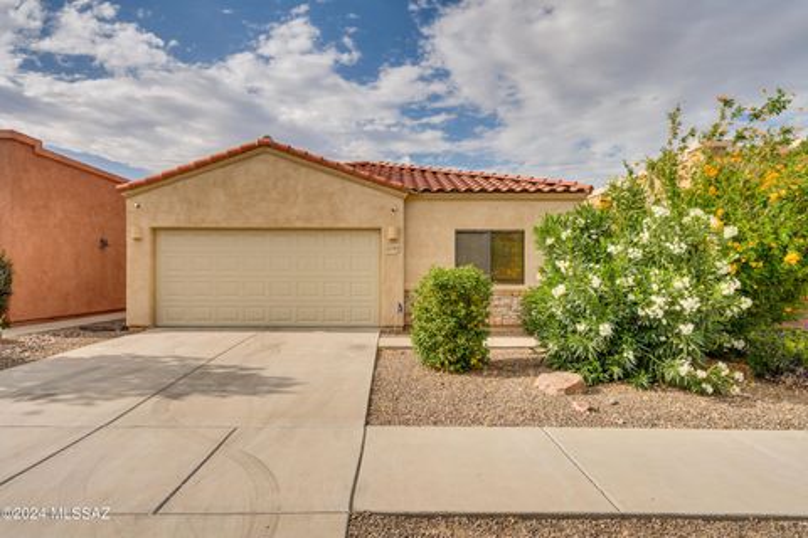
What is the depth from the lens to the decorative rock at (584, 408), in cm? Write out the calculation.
Edges: (571, 406), (598, 409)
Physical size across the line of sight ≈ 32.5 cm
Size in pixels = sqrt((598 - 571)^2 + (409 - 406)^2) = 27 px
Focal length ≈ 410 px
Depth = focal length * physical size / size in pixels = 410 * 32.5 / 27 = 493.5 cm
